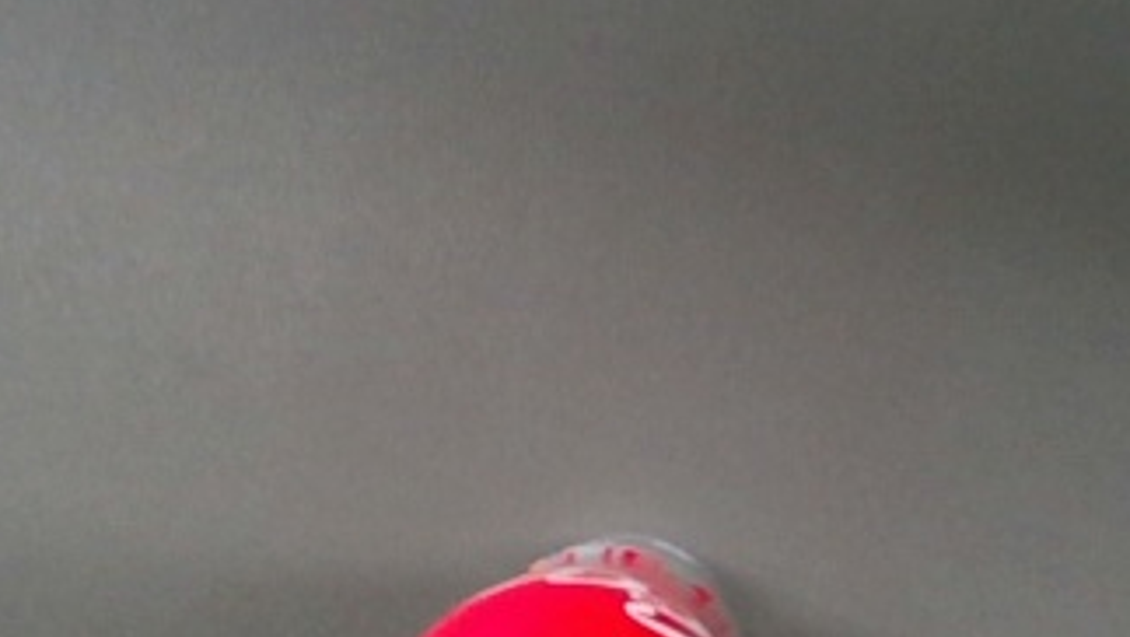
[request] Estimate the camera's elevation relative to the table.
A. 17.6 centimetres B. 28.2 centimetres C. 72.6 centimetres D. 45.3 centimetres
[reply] B
